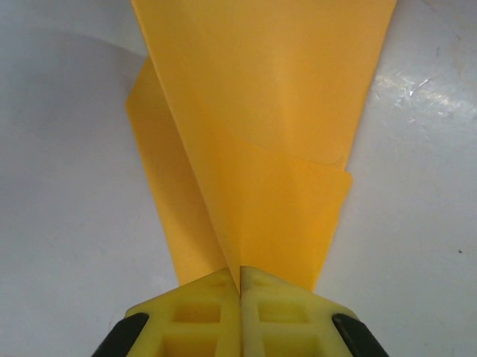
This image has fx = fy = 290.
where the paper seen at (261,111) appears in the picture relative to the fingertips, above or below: above
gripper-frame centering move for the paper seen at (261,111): right 1 cm and up 5 cm
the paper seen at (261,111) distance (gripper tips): 6 cm
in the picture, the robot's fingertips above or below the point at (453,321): above
